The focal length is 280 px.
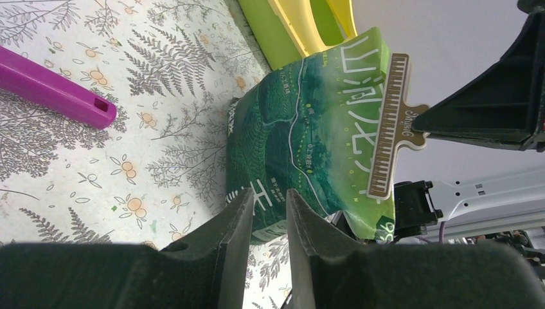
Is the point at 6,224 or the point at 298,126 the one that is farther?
the point at 298,126

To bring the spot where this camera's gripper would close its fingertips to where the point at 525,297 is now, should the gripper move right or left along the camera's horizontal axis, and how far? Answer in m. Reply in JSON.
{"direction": "right", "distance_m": 0.029}

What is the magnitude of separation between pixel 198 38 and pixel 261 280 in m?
0.340

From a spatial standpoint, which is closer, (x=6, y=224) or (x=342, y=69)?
(x=6, y=224)

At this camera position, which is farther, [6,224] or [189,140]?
[189,140]

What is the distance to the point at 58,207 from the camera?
20.9 cm

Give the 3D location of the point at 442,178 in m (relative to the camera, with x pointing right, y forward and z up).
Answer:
(0.455, 0.739, -0.057)

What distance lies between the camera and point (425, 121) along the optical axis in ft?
0.813

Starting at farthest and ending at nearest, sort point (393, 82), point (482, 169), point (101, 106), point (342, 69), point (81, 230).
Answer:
1. point (482, 169)
2. point (342, 69)
3. point (393, 82)
4. point (101, 106)
5. point (81, 230)

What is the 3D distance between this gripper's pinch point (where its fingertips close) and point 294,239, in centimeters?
4.7

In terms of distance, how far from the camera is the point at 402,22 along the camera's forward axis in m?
0.650

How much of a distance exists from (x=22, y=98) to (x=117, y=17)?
5.82 inches

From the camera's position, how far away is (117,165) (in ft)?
0.827

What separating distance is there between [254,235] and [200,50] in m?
0.267

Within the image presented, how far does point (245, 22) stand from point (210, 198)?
35.9 centimetres

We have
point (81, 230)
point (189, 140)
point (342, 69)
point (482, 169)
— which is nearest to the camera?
point (81, 230)

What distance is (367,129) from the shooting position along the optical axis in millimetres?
269

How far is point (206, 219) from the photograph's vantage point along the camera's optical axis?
30.2 centimetres

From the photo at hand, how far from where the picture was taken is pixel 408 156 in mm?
762

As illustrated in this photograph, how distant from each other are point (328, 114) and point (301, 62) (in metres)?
0.076

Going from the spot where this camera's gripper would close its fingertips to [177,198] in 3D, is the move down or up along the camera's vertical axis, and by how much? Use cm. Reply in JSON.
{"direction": "down", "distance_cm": 2.4}

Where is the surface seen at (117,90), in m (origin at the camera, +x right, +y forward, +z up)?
(-0.158, 0.278, 0.068)

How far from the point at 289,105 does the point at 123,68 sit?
0.181 meters

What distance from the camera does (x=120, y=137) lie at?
0.865ft

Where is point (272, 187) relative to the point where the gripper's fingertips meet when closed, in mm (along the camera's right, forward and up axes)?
(0, 121, -11)

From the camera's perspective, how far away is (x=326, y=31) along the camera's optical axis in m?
0.666

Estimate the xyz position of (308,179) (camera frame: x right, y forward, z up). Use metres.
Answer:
(0.031, 0.254, -0.021)
